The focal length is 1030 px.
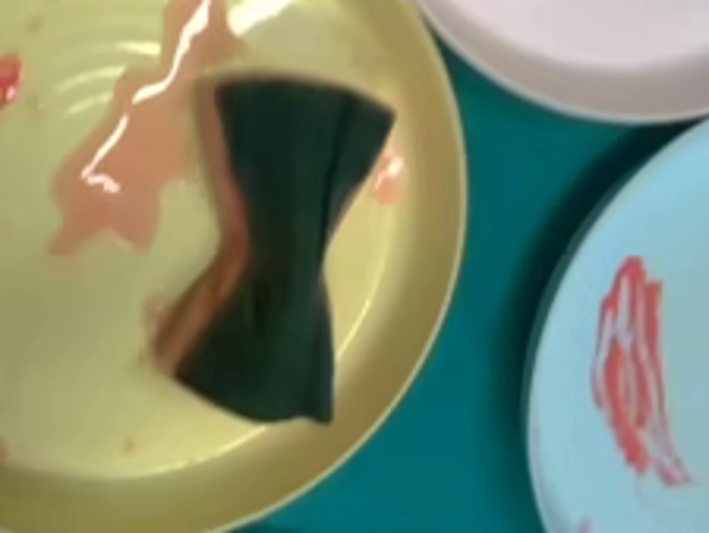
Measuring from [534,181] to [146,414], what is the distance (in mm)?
136

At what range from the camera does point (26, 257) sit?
10.67 inches

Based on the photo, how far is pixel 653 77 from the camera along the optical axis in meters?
0.32

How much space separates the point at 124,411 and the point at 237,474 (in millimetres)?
37

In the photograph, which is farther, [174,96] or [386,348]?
[386,348]

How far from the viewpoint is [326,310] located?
0.28m

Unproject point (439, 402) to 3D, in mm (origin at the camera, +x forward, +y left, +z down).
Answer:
(329, -24, 42)

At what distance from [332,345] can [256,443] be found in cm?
4.2

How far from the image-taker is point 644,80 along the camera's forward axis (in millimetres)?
319

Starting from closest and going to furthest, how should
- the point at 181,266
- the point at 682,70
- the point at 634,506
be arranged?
the point at 181,266 → the point at 682,70 → the point at 634,506

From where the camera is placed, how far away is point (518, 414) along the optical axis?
1.112 ft

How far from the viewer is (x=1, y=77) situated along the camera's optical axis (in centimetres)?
25.9

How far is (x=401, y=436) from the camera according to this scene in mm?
327

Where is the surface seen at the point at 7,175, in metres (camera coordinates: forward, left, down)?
(0.264, 0.093, -0.025)

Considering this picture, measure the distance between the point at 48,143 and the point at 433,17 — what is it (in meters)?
0.11

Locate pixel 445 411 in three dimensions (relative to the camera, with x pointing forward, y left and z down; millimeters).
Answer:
(330, -26, 45)

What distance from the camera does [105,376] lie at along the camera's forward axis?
28.6 centimetres

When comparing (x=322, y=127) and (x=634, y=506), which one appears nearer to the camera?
(x=322, y=127)

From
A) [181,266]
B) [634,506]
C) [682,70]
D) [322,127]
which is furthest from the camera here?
[634,506]

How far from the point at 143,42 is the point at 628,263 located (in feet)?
0.54

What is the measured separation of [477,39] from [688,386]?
137 mm

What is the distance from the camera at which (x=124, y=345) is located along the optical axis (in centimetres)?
28.6
